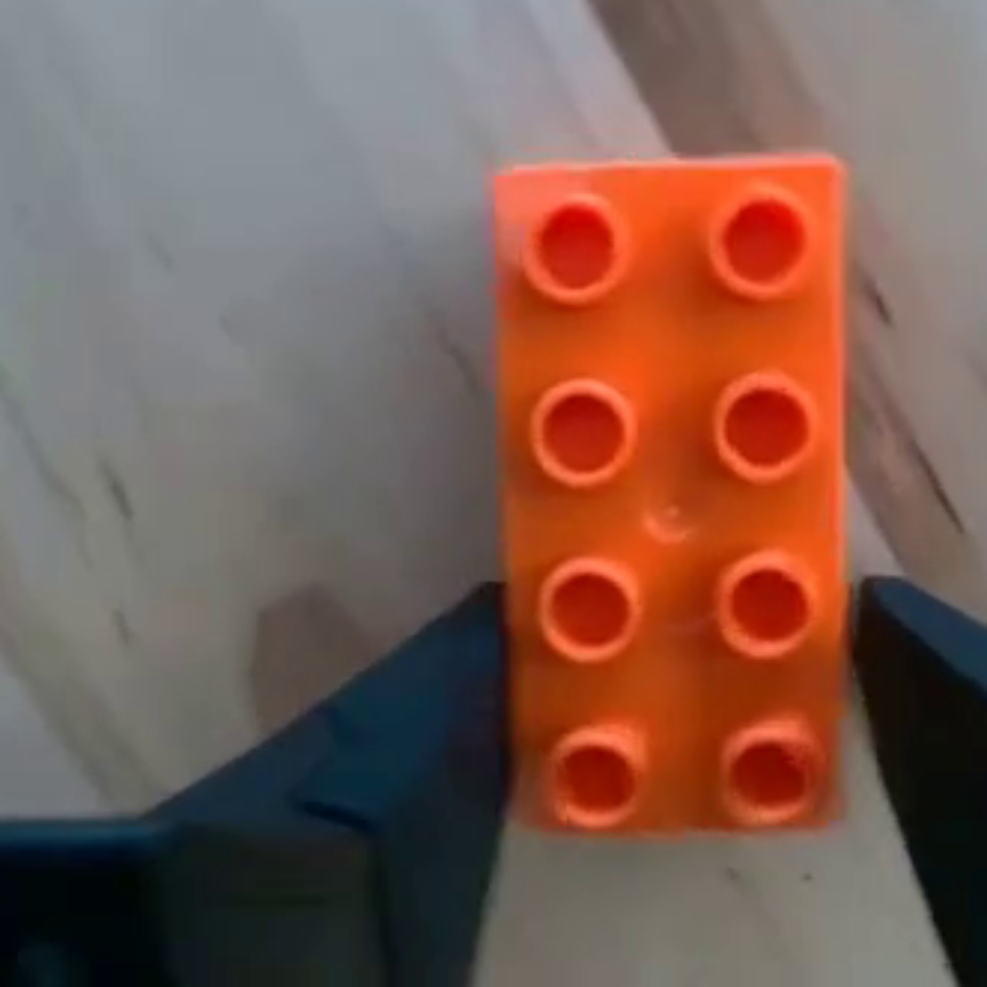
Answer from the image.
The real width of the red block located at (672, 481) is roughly 1.2 inches.
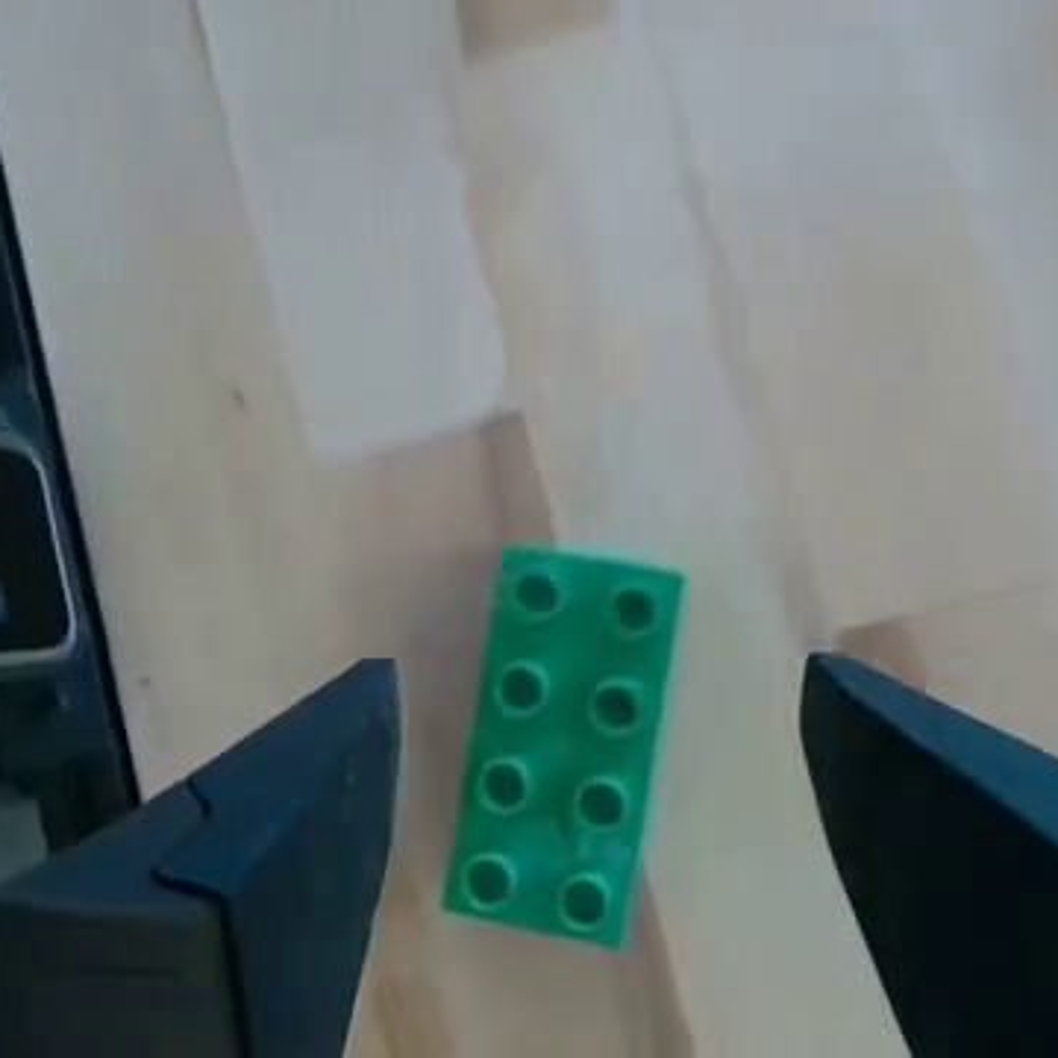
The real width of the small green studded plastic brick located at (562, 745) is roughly 1.2 inches.
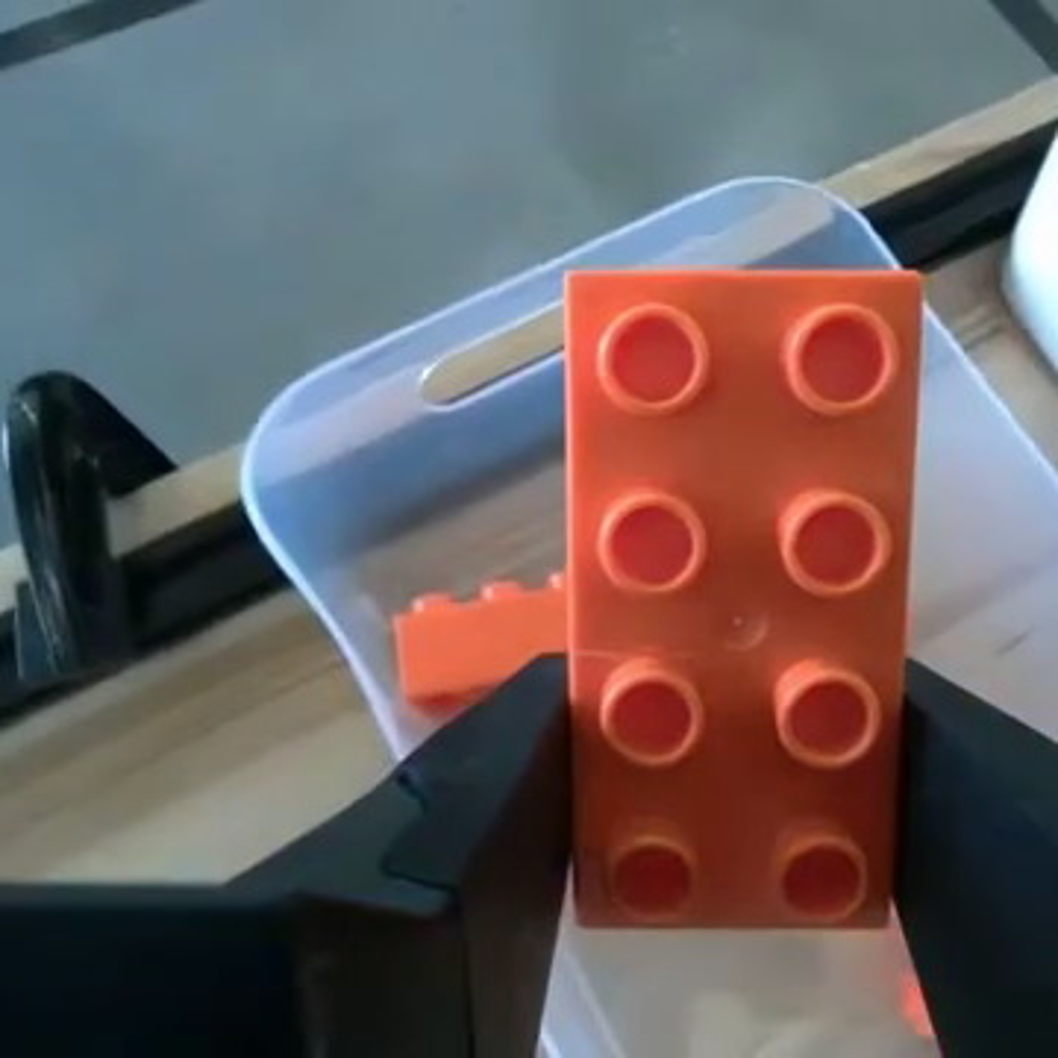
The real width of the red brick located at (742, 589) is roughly 1.2 inches.
